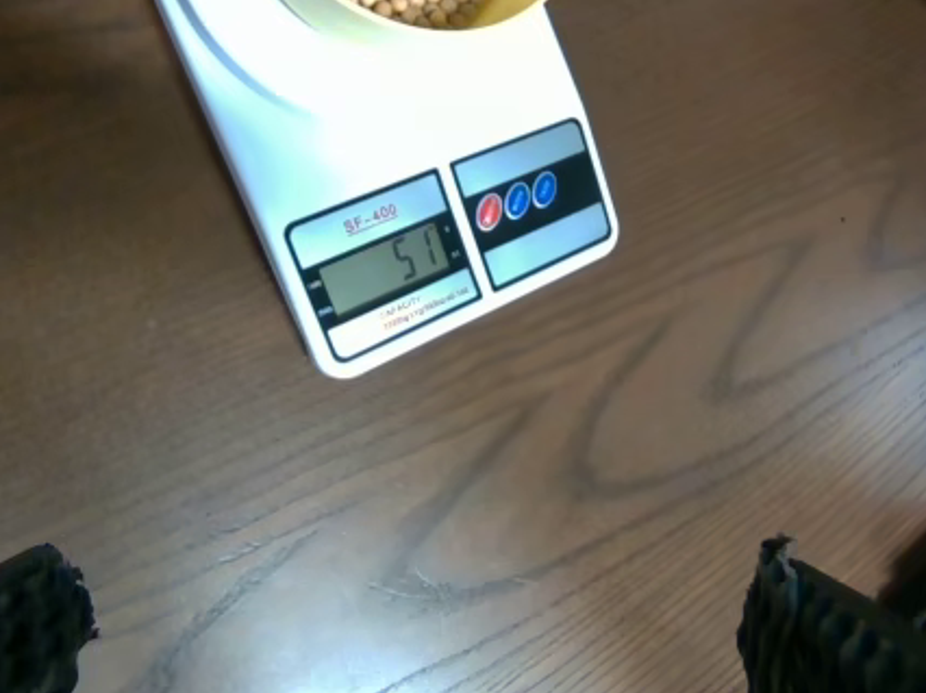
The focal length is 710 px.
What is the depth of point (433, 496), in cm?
29.6
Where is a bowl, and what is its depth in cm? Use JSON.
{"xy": [307, 1], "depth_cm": 21.8}
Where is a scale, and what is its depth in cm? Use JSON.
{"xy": [411, 159], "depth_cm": 27.5}
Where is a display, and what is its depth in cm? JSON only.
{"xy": [403, 259], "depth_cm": 27.6}
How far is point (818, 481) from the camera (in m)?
0.38
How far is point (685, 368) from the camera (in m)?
0.35
